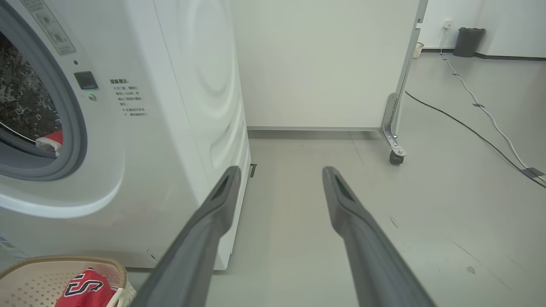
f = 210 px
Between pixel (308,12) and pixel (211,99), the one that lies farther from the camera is pixel (308,12).
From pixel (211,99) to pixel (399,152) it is 72.1 centimeters.
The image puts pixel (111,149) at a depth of 30.5 centimeters.
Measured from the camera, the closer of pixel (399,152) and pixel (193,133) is pixel (193,133).
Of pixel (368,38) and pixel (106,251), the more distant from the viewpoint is pixel (368,38).
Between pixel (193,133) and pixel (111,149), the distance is 11.9 centimeters.
